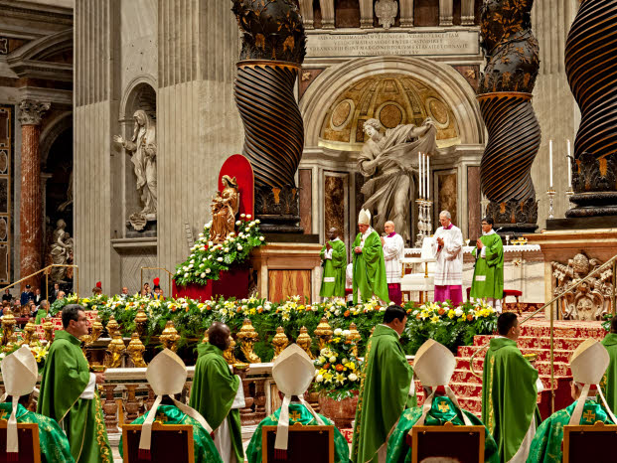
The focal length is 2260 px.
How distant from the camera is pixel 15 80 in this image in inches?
2240

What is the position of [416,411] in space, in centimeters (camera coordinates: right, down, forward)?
(62, 103, 1285)

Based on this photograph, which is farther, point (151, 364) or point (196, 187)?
point (196, 187)

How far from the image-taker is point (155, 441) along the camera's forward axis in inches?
501

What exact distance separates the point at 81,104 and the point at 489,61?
1932cm

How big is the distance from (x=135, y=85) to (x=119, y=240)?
3406mm

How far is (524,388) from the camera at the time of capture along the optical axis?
14598mm

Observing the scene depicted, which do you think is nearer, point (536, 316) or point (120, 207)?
point (536, 316)

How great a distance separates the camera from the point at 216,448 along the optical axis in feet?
43.4

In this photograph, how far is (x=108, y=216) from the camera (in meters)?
49.9

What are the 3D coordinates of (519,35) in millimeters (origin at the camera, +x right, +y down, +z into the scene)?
(3117, -2903, 33429)

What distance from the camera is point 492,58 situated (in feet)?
112

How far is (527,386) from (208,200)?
100 feet

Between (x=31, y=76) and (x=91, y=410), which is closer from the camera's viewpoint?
(x=91, y=410)

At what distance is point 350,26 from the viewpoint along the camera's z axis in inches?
1818

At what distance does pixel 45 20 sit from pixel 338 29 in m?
14.4

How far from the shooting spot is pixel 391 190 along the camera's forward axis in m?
45.6

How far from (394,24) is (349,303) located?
20.7m

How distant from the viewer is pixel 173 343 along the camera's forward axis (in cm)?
2003

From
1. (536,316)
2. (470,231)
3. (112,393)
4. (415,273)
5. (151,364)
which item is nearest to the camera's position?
(151,364)

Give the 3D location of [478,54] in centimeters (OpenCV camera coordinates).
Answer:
(337, -352, 4480)

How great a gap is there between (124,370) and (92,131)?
3147 cm

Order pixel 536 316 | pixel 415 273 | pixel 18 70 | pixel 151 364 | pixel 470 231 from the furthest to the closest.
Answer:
pixel 18 70 > pixel 470 231 > pixel 415 273 > pixel 536 316 > pixel 151 364
